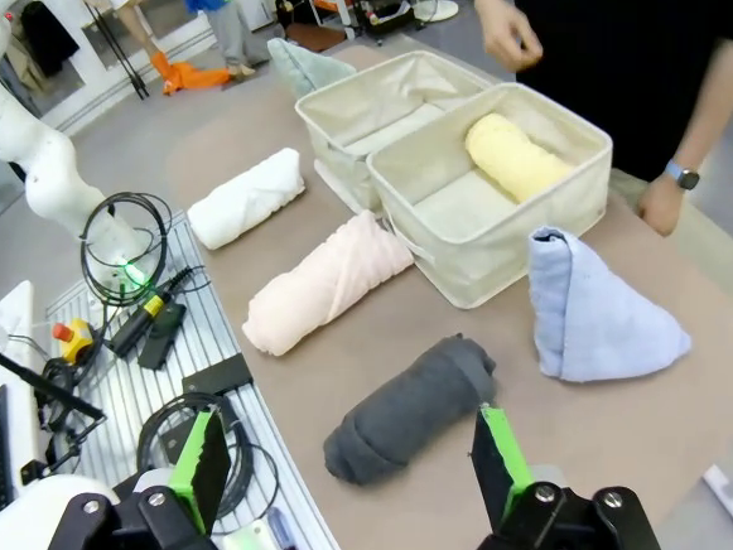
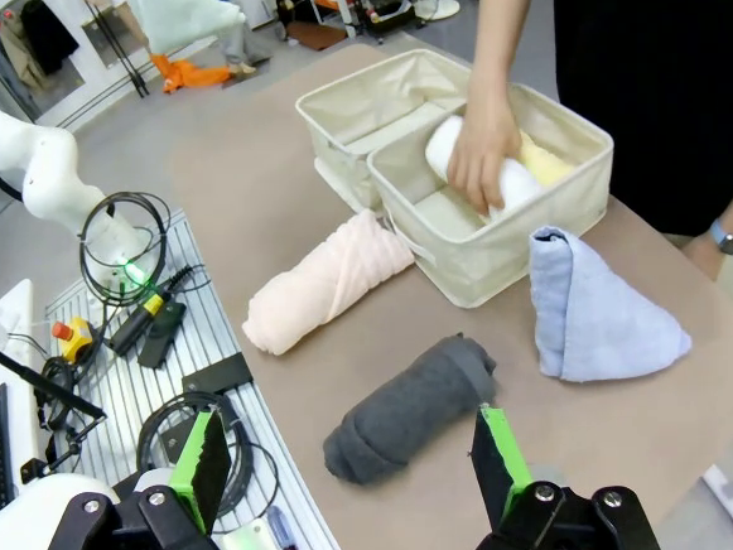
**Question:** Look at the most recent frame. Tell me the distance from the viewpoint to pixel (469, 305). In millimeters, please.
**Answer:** 580

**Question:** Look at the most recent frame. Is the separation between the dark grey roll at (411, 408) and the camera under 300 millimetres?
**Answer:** No.

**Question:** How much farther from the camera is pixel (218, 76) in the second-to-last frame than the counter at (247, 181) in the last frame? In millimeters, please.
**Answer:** 2276

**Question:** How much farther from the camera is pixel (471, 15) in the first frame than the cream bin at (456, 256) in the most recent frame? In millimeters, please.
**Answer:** 2443

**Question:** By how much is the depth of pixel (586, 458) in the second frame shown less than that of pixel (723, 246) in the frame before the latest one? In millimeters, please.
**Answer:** 1000

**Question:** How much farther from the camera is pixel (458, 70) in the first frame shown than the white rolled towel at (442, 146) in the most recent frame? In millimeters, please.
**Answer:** 104

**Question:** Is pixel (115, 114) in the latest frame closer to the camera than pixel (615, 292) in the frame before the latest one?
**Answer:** No.

